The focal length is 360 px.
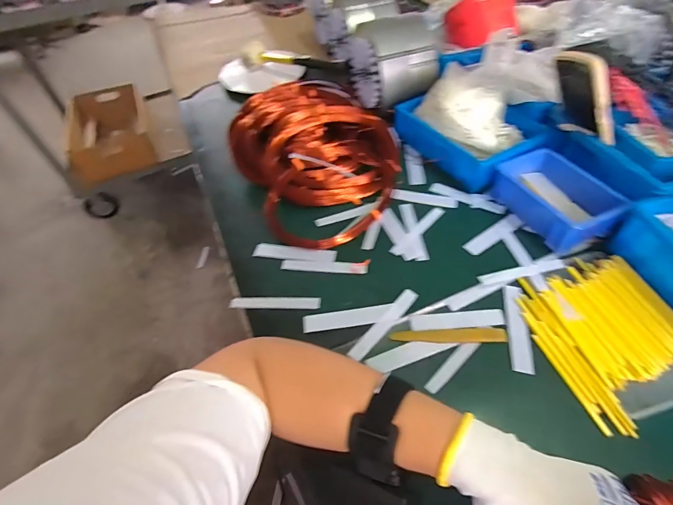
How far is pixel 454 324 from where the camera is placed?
426mm

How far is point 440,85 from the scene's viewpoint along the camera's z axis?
554 mm

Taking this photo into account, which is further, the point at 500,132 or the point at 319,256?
the point at 500,132

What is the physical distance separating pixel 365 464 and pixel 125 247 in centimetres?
165.5

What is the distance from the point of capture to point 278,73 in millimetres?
882

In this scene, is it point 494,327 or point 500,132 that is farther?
point 500,132

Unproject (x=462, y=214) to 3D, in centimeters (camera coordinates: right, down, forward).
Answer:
(18.4, -5.5, 52.5)

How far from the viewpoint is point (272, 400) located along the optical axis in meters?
0.281

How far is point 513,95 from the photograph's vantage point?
1.825 feet

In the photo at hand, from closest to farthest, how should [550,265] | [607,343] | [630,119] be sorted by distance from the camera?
[607,343] < [550,265] < [630,119]

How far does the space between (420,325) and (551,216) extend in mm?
214

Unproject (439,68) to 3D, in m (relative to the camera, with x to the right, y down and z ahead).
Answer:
(0.175, -0.314, 0.613)

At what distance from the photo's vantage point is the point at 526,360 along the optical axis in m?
0.391

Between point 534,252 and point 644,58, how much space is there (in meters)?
0.454

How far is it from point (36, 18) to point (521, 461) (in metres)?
1.880

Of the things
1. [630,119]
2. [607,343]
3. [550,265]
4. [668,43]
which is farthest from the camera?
[668,43]

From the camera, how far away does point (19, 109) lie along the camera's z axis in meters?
1.307

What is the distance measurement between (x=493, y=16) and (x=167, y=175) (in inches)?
64.16

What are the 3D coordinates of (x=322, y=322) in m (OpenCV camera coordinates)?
(-0.016, 0.082, 0.421)

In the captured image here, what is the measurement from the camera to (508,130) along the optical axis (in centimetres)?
58.1

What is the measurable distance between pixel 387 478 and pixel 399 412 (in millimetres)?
58

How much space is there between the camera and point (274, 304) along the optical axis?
44.4 cm
